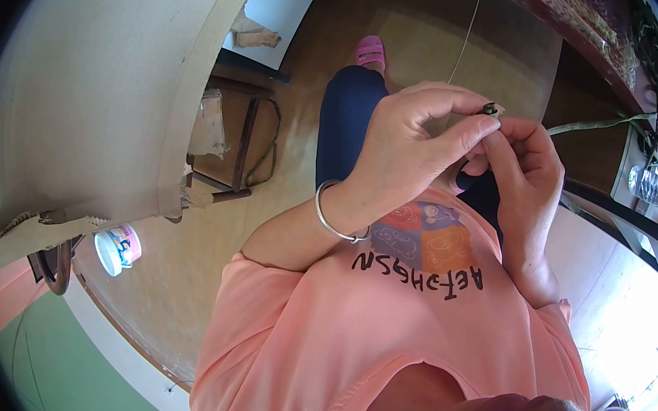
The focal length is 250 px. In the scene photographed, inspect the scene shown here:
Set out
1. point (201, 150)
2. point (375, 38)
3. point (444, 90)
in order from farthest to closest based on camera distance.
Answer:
point (375, 38) > point (201, 150) > point (444, 90)

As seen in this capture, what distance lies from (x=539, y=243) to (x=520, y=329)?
0.273ft

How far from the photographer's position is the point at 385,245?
25.6 centimetres

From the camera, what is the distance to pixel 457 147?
134mm

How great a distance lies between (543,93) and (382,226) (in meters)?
0.860

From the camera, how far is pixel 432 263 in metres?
0.249

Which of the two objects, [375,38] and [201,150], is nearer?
[201,150]

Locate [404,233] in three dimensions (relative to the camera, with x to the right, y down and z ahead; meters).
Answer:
(0.092, 0.034, 0.286)

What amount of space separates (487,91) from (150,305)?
9.004ft

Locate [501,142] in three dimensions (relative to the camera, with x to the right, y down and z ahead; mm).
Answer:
(118, -44, 133)

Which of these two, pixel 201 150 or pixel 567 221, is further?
pixel 567 221

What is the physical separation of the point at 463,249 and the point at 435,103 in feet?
0.585

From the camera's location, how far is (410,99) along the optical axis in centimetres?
13.7

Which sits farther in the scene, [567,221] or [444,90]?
[567,221]

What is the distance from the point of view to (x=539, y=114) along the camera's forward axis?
56.3 cm

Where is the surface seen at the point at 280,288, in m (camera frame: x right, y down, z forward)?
(-0.051, 0.086, 0.243)

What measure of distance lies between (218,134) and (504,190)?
1.519 feet

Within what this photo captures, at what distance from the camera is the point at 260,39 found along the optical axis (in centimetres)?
42.2

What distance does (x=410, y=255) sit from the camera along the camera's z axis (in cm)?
25.5

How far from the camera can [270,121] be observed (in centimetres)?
85.5

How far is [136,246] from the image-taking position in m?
1.327

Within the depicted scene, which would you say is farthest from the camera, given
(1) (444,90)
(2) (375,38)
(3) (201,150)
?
(2) (375,38)

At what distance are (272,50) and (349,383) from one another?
0.714 meters
